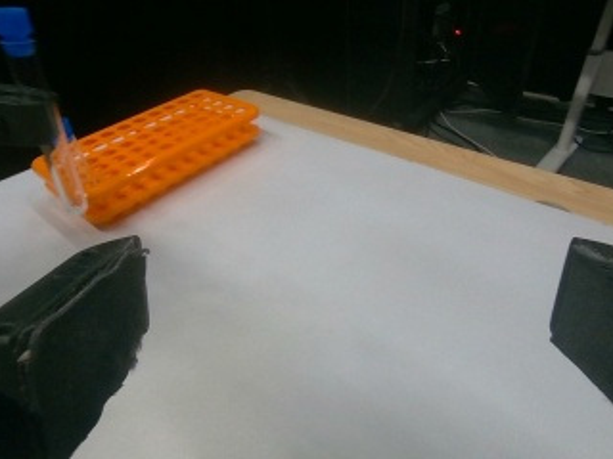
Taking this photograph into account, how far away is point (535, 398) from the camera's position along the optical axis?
0.26 m

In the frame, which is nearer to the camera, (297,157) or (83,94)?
(297,157)

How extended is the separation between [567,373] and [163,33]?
4.354 feet

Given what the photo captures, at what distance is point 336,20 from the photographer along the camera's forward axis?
4.891ft

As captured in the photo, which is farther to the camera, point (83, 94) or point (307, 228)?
point (83, 94)

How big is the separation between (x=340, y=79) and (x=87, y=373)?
1.68 meters

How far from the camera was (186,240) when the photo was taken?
1.320 ft

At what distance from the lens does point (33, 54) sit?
20.8 cm

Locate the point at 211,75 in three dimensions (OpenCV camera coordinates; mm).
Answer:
(-334, -543, 1457)

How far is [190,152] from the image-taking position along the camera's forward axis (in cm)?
46.8

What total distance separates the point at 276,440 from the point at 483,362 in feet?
0.48

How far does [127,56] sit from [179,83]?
20.8 centimetres

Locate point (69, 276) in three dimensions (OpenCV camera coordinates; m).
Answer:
(-0.041, 0.008, 0.072)

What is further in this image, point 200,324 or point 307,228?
point 307,228

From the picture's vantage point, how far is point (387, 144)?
0.55 meters

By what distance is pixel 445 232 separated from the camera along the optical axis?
383 mm

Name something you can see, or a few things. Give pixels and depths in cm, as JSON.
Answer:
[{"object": "orange rack", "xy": [159, 144], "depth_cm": 46.3}, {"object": "held tube", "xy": [52, 153], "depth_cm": 23.2}]

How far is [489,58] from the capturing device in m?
1.76
